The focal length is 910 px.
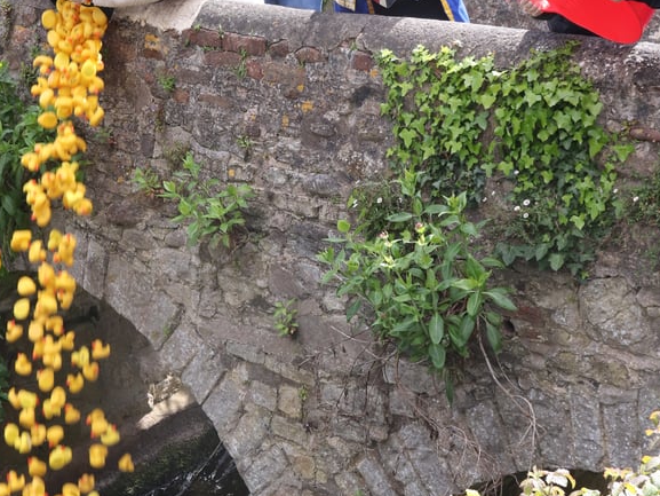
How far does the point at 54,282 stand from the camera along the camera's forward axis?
11.7 feet

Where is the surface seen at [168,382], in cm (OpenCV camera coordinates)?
(-122, 101, 685)

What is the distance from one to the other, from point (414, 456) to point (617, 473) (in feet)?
4.49

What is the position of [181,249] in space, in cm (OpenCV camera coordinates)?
(-62, 0, 379)

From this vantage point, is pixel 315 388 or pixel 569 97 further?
pixel 315 388

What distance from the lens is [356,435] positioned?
3.46 metres

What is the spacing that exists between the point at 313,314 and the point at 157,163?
0.94 meters

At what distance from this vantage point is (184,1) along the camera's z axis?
365cm

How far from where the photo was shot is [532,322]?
3.05 metres

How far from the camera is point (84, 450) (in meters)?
6.03

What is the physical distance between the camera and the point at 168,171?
3.77 meters

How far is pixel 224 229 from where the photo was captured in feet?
11.5

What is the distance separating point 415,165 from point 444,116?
20 centimetres

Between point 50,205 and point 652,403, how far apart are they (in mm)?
2694

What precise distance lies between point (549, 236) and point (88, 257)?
2095mm

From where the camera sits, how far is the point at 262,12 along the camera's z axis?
3474mm

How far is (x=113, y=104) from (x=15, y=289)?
1684 millimetres

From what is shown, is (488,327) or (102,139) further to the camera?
(102,139)

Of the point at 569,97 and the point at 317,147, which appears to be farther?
the point at 317,147

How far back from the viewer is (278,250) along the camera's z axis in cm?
357

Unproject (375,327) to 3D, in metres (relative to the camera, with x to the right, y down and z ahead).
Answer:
(0.16, 0.28, 3.21)
